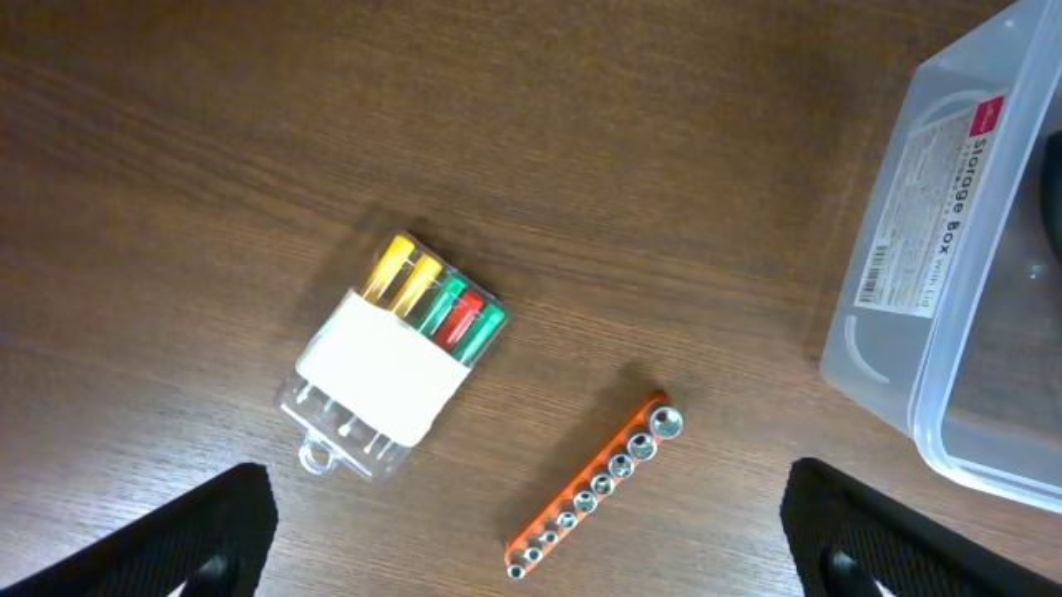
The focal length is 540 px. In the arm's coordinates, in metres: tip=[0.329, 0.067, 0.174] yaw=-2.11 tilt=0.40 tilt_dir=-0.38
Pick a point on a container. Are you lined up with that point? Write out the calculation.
Container: at (961, 264)
Spot straight below the gripper: (555, 345)
Gap right in the picture: about 0.132 m
Gap up in the picture: about 0.043 m
Picture right, in the arm's axes = (cos(yaw), sin(yaw)) = (cos(-2.11), sin(-2.11)) = (-0.513, -0.858)
Picture up, in the arm's axes = (-sin(yaw), cos(yaw)) = (0.858, -0.513)
Move = gap right * picture right + gap up * picture up = 0.132 * (-0.513, -0.858) + 0.043 * (0.858, -0.513) = (-0.031, -0.135) m
Target = tip + move = (0.329, 0.067) + (-0.031, -0.135) = (0.298, -0.068) m
Distance to move = sqrt((-0.031)^2 + (-0.135)^2) = 0.139 m
Lined up (within 0.02 m)? 0.139 >= 0.02, so no
